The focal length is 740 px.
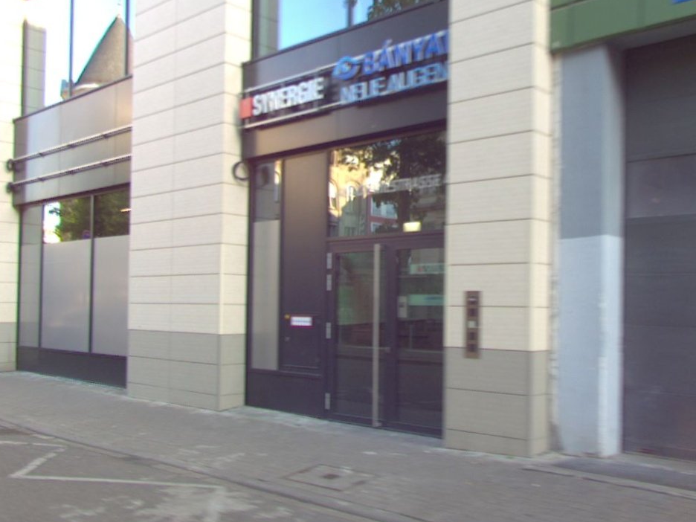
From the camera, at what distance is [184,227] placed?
11.4m

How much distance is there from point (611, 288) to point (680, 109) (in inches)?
69.7

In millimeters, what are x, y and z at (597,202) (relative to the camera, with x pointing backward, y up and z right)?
(-7031, 545, 2410)

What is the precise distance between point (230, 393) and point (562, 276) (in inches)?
214

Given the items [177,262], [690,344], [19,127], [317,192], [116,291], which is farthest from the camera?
[19,127]

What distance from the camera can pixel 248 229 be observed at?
1108cm

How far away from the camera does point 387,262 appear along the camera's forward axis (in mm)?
9199

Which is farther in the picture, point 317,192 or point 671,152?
point 317,192

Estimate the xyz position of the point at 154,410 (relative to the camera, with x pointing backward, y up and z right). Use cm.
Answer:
(-1113, -215, -285)

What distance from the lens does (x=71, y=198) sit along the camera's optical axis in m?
15.0

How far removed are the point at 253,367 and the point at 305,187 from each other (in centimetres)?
272

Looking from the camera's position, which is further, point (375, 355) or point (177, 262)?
point (177, 262)

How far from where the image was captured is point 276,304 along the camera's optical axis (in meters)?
10.7

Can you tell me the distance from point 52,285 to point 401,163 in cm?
1453

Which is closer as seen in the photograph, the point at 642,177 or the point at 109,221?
the point at 642,177

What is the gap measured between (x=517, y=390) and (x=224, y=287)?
503cm

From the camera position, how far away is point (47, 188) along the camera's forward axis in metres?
15.5

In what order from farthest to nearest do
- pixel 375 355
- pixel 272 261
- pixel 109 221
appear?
pixel 109 221 → pixel 272 261 → pixel 375 355

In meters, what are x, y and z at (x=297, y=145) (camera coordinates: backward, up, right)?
(-10.12, 1.51, -0.67)

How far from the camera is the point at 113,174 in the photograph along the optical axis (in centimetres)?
1361

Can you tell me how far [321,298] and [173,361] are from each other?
2.94 meters

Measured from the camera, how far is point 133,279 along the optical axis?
12390mm

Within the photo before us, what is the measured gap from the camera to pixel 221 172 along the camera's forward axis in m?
10.8
